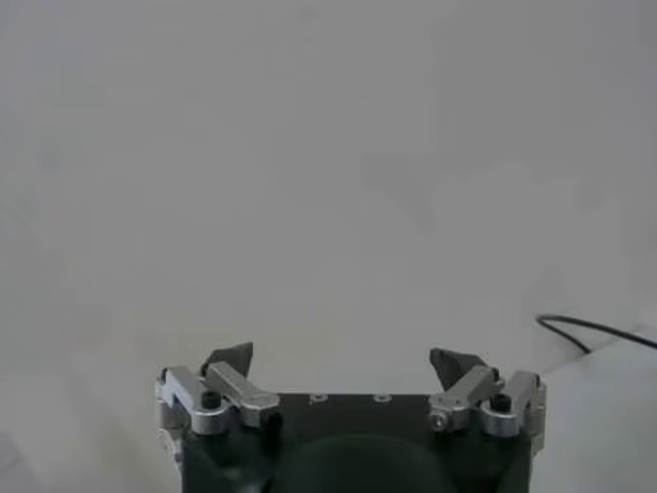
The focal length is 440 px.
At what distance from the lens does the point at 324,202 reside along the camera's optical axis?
615 mm

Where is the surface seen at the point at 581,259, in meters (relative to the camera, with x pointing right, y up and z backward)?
(0.372, -0.019, -0.655)

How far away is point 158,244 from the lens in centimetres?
60.2

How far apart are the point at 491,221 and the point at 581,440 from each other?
294 millimetres

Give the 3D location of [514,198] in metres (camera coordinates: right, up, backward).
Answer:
(0.265, 0.067, -0.636)

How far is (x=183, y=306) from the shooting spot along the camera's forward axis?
616 mm

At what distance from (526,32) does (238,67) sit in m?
0.394

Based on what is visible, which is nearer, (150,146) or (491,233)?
(150,146)

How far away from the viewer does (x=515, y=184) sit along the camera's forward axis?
63.4 cm

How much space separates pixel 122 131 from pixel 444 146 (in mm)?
438

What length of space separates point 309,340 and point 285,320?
4.6 centimetres

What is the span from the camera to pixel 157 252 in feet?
1.980

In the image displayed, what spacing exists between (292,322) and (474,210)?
304mm

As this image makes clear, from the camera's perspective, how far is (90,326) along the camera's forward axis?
60.6 cm

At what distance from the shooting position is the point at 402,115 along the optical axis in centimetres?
60.9

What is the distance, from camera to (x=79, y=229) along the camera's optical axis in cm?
59.0

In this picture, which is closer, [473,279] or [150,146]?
[150,146]

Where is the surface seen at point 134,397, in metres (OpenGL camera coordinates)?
(-0.280, -0.217, -0.624)

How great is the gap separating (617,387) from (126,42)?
771 mm

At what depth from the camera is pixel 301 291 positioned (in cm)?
62.8
